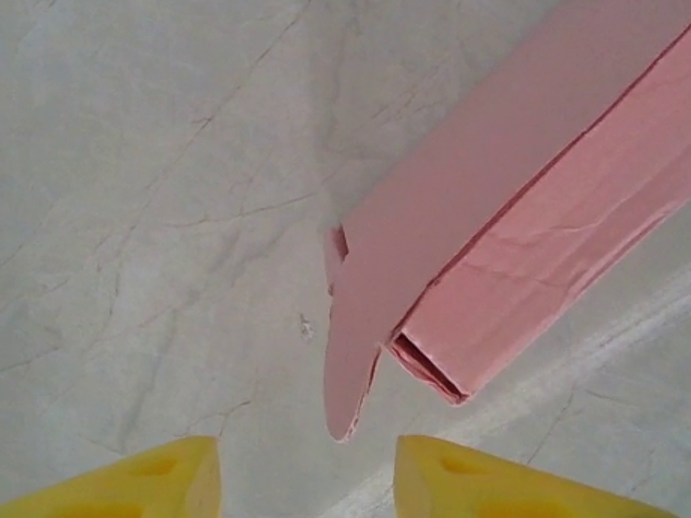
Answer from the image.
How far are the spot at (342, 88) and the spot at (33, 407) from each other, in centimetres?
18.5 cm.
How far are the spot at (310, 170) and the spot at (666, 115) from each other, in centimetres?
13.1 cm.
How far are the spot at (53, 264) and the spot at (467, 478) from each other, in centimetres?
21.2 cm.
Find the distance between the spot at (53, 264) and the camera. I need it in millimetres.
237 mm.
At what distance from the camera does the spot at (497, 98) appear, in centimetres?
21.2 cm.
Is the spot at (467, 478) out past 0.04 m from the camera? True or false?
True.
